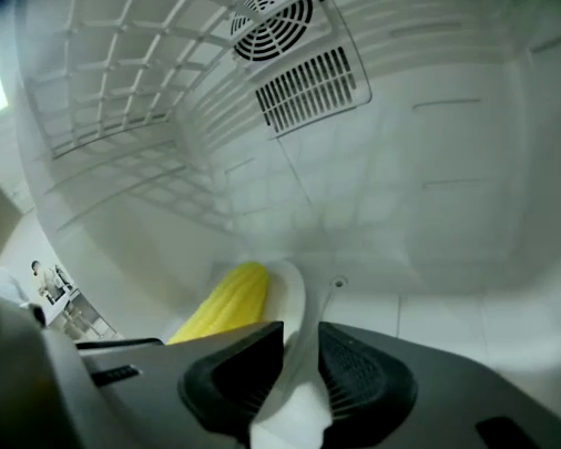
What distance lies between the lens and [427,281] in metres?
0.11

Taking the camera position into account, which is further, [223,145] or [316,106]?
[223,145]

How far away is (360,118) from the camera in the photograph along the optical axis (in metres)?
0.11

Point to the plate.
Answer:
(299, 298)

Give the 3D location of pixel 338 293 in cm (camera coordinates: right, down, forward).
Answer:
(5.4, 6.5, 14.3)

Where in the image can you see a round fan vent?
(284, 33)

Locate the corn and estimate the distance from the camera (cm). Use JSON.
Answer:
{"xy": [225, 298], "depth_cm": 12.8}

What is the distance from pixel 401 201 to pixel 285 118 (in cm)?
12.7

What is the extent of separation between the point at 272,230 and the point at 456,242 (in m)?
0.20

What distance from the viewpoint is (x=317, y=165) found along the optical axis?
0.15 metres

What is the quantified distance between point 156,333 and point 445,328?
0.29m

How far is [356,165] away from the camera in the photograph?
0.13 meters

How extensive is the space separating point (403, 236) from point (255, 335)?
146 mm

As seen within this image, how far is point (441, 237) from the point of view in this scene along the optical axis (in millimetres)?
107

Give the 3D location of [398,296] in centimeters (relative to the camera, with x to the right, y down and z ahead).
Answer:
(9.8, 5.9, 11.0)

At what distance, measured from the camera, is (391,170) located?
0.12 metres

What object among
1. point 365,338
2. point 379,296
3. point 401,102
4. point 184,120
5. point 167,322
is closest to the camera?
point 365,338

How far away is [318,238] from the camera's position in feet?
0.60

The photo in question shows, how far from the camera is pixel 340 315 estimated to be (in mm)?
121

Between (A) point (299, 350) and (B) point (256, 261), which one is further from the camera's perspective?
(B) point (256, 261)
